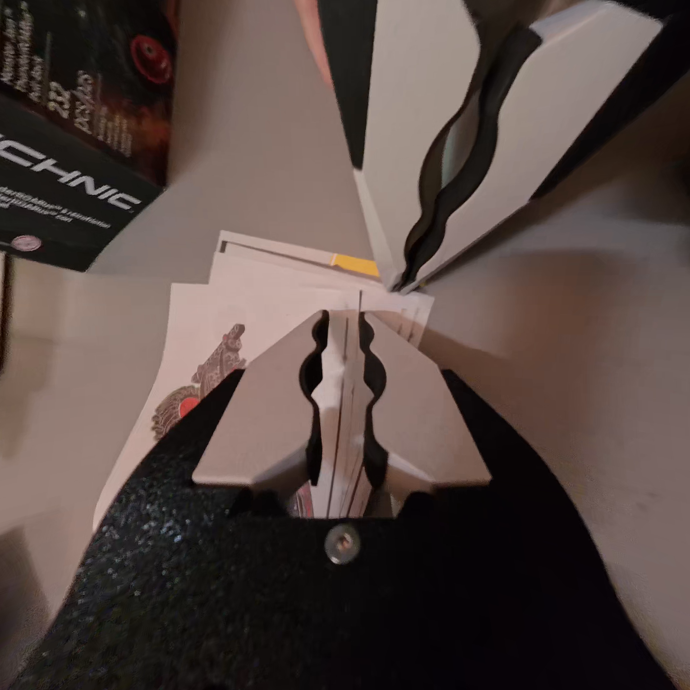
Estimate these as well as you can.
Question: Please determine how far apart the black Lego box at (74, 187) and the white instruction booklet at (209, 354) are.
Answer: 0.113 m

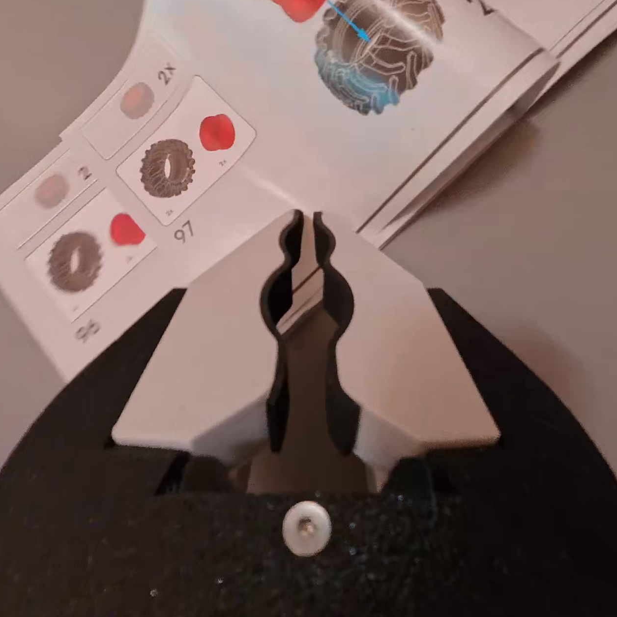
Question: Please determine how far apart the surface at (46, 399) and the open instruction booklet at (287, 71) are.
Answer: 0.157 m

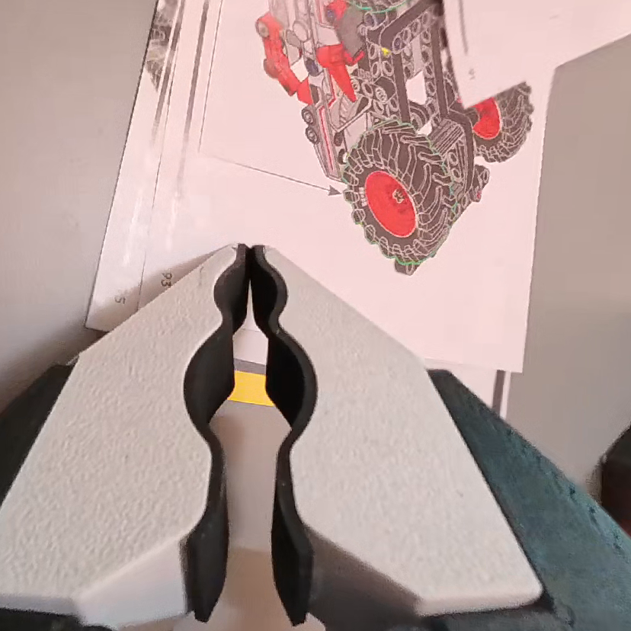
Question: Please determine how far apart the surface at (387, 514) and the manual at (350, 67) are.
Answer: 0.135 m

